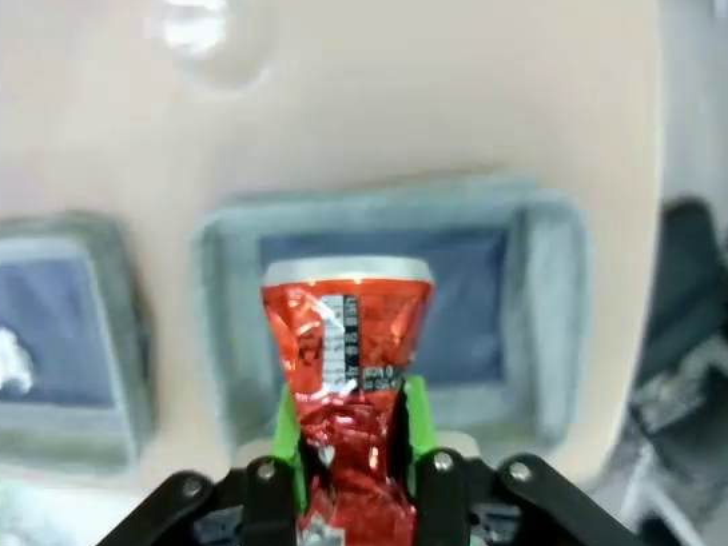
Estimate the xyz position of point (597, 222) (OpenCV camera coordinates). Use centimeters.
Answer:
(21.7, -4.8, 41.7)

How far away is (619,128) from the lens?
0.393 metres

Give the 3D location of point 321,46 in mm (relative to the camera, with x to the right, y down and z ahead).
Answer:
(-32, -179, 357)

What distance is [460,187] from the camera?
39.7 cm

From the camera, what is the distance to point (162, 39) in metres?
0.343

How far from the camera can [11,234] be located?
0.345m

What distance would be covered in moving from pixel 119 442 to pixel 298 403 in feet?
1.283

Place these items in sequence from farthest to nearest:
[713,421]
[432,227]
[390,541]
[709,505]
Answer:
1. [709,505]
2. [713,421]
3. [432,227]
4. [390,541]

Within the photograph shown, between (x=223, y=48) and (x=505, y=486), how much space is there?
0.367 m

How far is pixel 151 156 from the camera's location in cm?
36.9

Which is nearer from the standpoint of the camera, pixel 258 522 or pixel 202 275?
pixel 258 522

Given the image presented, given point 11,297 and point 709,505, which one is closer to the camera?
point 11,297

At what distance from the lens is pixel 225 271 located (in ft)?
1.268

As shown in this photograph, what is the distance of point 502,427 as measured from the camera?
0.422m

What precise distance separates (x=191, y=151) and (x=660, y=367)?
3.364ft

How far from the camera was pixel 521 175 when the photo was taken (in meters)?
0.399

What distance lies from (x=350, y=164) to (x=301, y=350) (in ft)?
0.913
